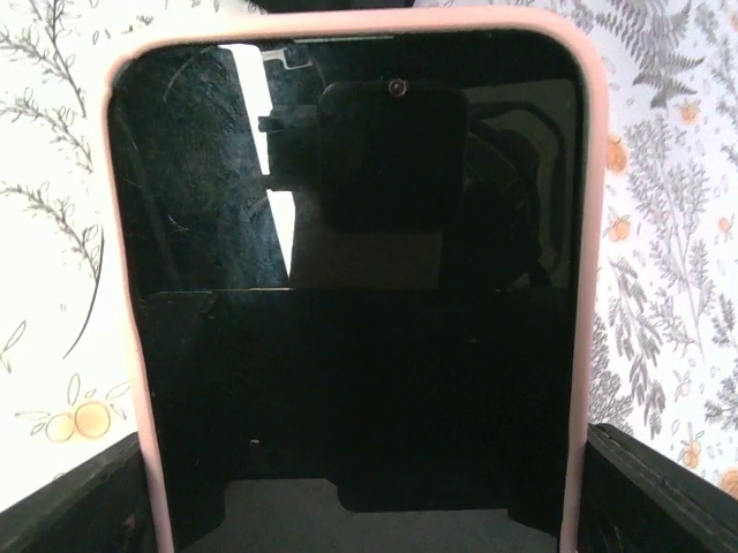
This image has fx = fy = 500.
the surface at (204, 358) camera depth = 0.077 metres
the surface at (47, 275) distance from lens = 0.171 metres
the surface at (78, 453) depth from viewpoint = 0.170 metres
